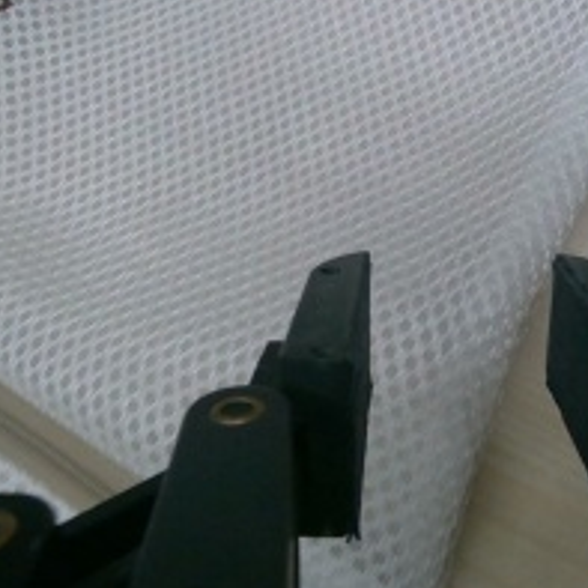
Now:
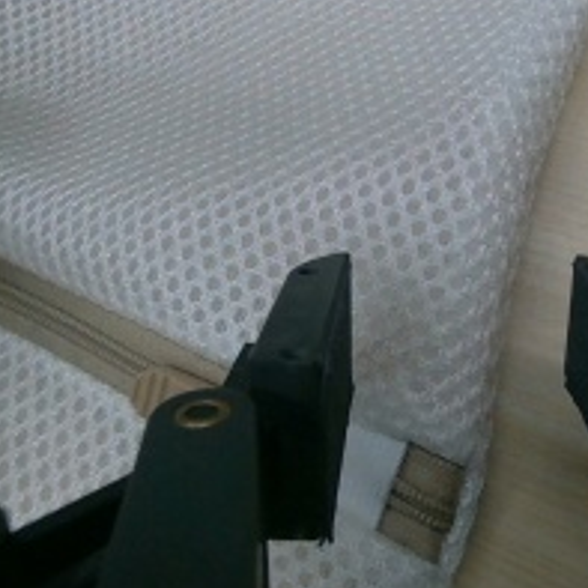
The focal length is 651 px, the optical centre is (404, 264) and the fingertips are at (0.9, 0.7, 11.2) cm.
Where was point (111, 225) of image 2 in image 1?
[114, 364]
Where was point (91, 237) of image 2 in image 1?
[92, 374]
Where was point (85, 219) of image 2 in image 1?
[87, 355]
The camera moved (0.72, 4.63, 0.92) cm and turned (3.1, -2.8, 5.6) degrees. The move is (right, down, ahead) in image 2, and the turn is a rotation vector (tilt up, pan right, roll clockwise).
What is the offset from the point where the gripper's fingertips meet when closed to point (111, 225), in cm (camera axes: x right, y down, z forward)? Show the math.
Same point in image 1: (114, 364)
Lens distortion: small
With the camera's turn undone = (114, 364) rotated by (-3.1, 2.8, -5.6) degrees = (161, 424)
Parallax in y = 424 - 225 = 199 px
Pixels from centre = 424 - 264 = 160 px
Depth = (focal length * move down - pixels from centre * move ahead) / parallax = (651 * 4.63 - 160 * 0.92) / 199 = (3014.13 - 147.2) / 199 = 2866.93 / 199 = 14.4 cm
Right of the camera = (x - centre x) * depth / focal length = (111 - 404) * 14.4 / 651 = -6.5 cm
Down from the camera = (y - centre y) * depth / focal length = (225 - 264) * 14.4 / 651 = -0.9 cm
From the fingertips = (right, down, depth) - fingertips = (-6.5, -0.9, 14.4) - (0.9, 0.7, 11.2) = (-7.4, -1.6, 3.2) cm
Is that point where the fingertips would close? no
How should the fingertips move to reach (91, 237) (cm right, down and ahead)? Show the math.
Same point in image 1: (92, 374)
Lens distortion: small
With the camera's turn undone = (92, 374) rotated by (-3.1, 2.8, -5.6) degrees = (141, 436)
Parallax in y = 436 - 237 = 199 px
Pixels from centre = 436 - 264 = 172 px
Depth = (focal length * move down - pixels from centre * move ahead) / parallax = (651 * 4.63 - 172 * 0.92) / 199 = (3014.13 - 158.24) / 199 = 2855.89 / 199 = 14.4 cm
Right of the camera = (x - centre x) * depth / focal length = (91 - 404) * 14.4 / 651 = -6.9 cm
Down from the camera = (y - centre y) * depth / focal length = (237 - 264) * 14.4 / 651 = -0.6 cm
From the fingertips = (right, down, depth) - fingertips = (-6.9, -0.6, 14.4) - (0.9, 0.7, 11.2) = (-7.8, -1.3, 3.2) cm
Is that point where the fingertips would close? no
